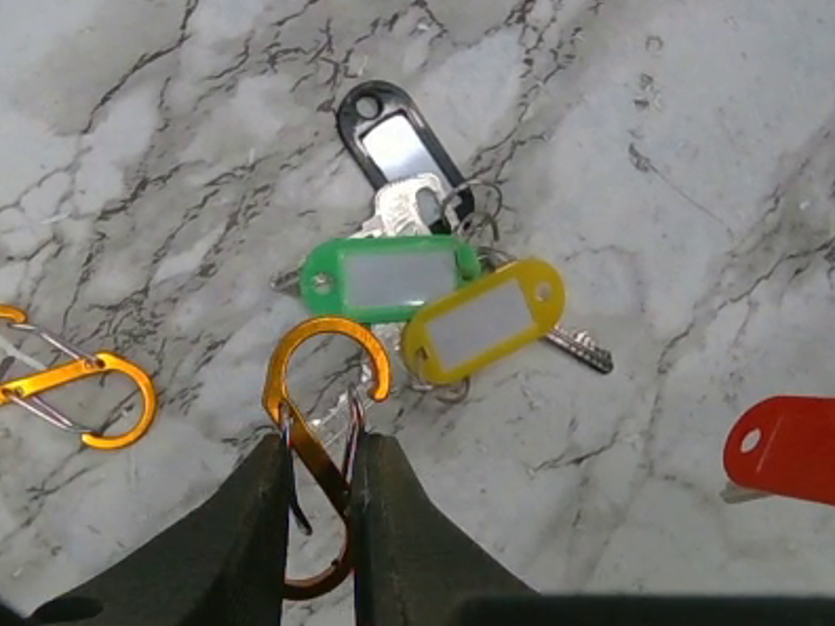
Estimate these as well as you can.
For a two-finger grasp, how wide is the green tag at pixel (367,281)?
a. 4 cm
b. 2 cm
b
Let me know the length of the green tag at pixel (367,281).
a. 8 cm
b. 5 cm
b
